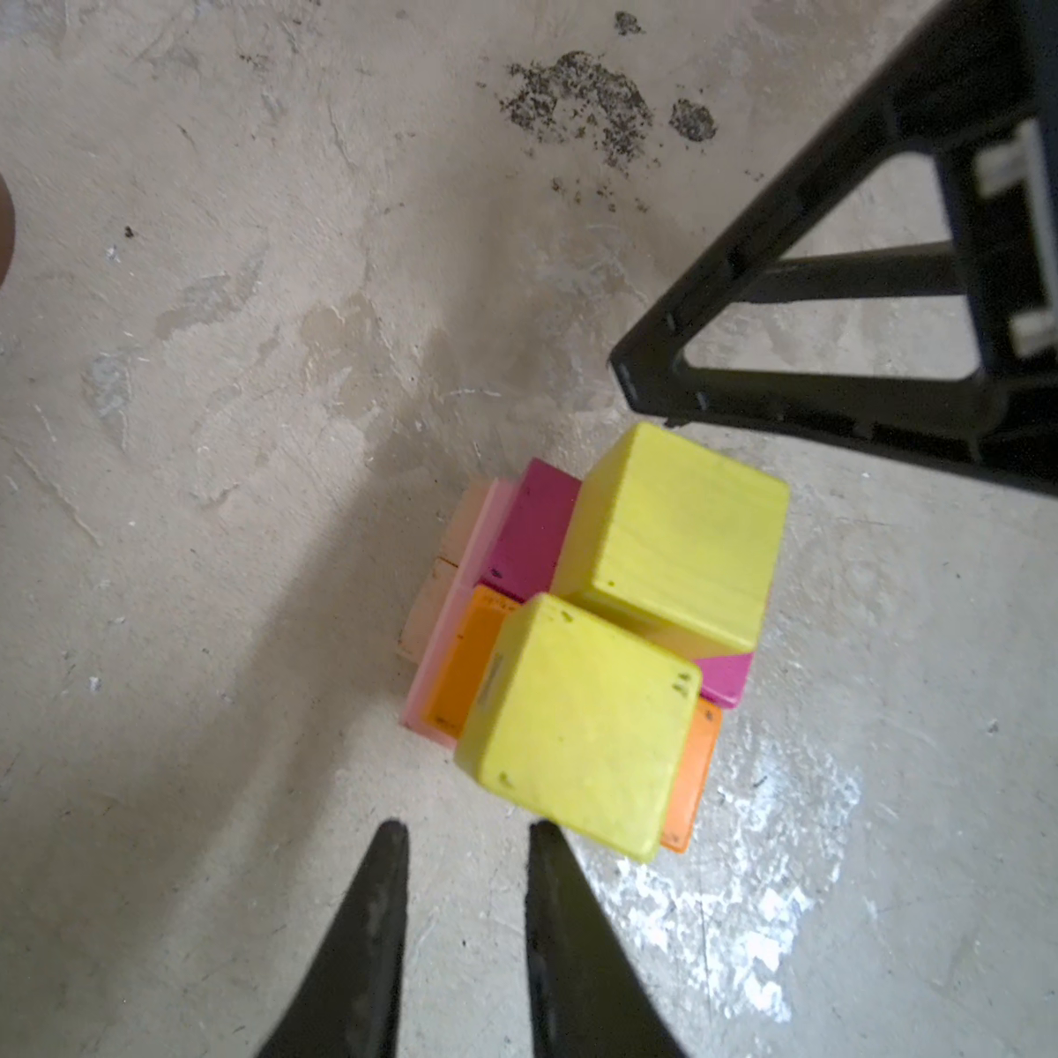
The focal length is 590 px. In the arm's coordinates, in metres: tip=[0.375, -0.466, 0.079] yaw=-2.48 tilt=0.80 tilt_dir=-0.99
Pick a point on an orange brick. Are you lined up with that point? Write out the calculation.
Orange brick: pixel (464, 660)
Where the gripper would land if lowered vertically: (440, 817)
Gap right in the image ~ 0.002 m
Gap up in the image ~ 0.032 m
Image right, in the arm's axes = (cos(yaw), sin(yaw)) = (cos(-2.48), sin(-2.48)) = (-0.789, -0.614)
Image up, in the arm's axes = (-sin(yaw), cos(yaw)) = (0.614, -0.789)
Move = gap right * image right + gap up * image up = 0.002 * (-0.789, -0.614) + 0.032 * (0.614, -0.789) = (0.018, -0.026) m
Target = tip + move = (0.375, -0.466) + (0.018, -0.026) = (0.393, -0.492) m
Distance to move = sqrt(0.018**2 + (-0.026)**2) = 0.032 m
Lined up (within 0.02 m)? 0.032 >= 0.02, so no
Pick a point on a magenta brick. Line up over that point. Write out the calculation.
Magenta brick: pixel (532, 530)
Where the gripper would land if lowered vertically: (440, 817)
Gap right in the image ~ 0.017 m
Gap up in the image ~ 0.058 m
Image right, in the arm's axes = (cos(yaw), sin(yaw)) = (cos(-2.48), sin(-2.48)) = (-0.789, -0.614)
Image up, in the arm's axes = (-sin(yaw), cos(yaw)) = (0.614, -0.789)
Move = gap right * image right + gap up * image up = 0.017 * (-0.789, -0.614) + 0.058 * (0.614, -0.789) = (0.022, -0.056) m
Target = tip + move = (0.375, -0.466) + (0.022, -0.056) = (0.397, -0.522) m
Distance to move = sqrt(0.022**2 + (-0.056)**2) = 0.060 m
Lined up before the move (within 0.02 m)? 0.060 >= 0.02, so no
